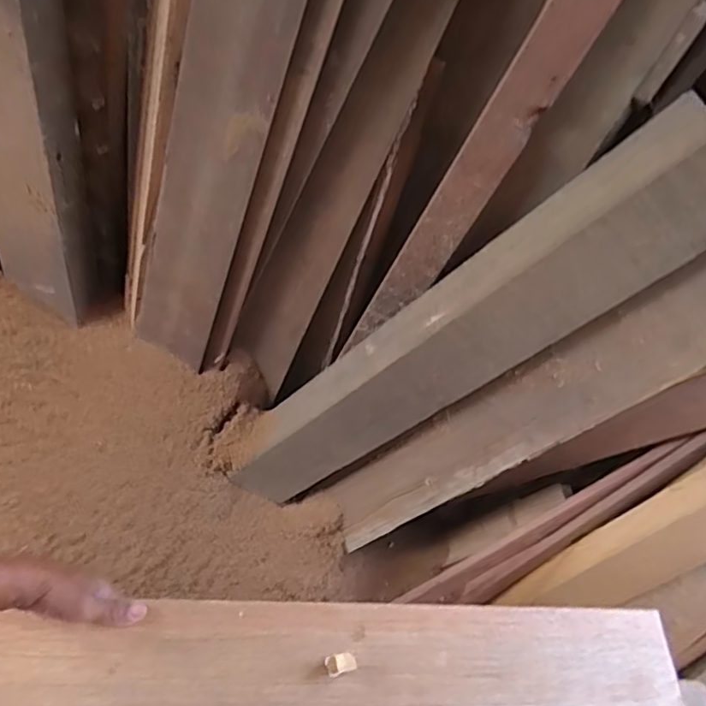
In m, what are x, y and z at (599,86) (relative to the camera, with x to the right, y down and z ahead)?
(0.230, -0.249, 0.583)

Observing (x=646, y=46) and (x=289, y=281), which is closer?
(x=646, y=46)

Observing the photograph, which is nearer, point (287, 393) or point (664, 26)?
point (664, 26)

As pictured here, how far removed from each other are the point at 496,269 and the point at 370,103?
0.222 metres

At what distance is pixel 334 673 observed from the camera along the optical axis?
22.19 inches

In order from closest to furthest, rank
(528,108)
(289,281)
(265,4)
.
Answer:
(265,4) → (528,108) → (289,281)

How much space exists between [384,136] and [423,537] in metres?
0.735

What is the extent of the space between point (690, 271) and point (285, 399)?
1.775 ft

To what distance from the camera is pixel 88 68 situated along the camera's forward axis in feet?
2.054

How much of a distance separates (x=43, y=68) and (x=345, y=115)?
305 mm

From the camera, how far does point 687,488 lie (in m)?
0.824

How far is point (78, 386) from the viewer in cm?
82.8

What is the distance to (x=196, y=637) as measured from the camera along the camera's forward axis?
1.848 feet

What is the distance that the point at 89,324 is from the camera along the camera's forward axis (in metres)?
0.832

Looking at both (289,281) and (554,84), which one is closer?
(554,84)

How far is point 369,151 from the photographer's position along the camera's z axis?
2.206ft

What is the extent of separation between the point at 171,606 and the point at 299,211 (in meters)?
0.471

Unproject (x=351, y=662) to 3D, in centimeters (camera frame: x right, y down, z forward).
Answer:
(-0.2, 30.5, 54.5)

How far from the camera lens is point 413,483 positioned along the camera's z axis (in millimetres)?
880

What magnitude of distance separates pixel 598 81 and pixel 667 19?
6.5 centimetres

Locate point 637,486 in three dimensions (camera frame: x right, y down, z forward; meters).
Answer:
(0.415, 0.199, 0.865)

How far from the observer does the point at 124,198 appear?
0.799 m

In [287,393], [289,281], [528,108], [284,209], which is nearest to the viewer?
[528,108]
